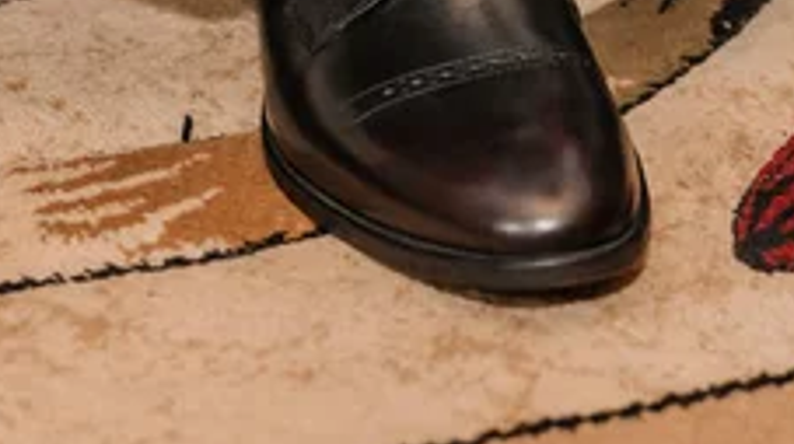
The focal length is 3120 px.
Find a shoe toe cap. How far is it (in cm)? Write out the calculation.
Pixel: (512, 166)
Endpoints: (369, 145), (638, 176)
Span in the image = sqrt((638 - 369)^2 + (176 - 145)^2) = 271 px
Actual span: about 8.8 cm
Depth = focal length * actual span / span in the image = 3120 * 8.8 / 271 = 101.3 cm
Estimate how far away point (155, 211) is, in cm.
106.7
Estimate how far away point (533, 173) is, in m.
1.00
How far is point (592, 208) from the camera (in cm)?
100.0
